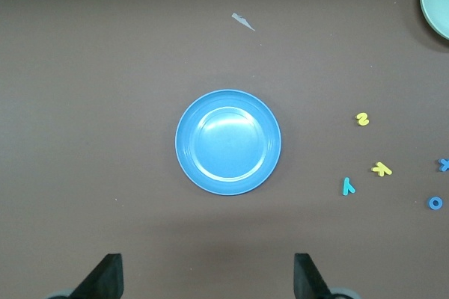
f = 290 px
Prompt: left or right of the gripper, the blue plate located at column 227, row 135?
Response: right

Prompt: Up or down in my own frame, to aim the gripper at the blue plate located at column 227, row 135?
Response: up

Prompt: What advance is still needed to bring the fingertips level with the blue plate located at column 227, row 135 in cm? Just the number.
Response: 39.9

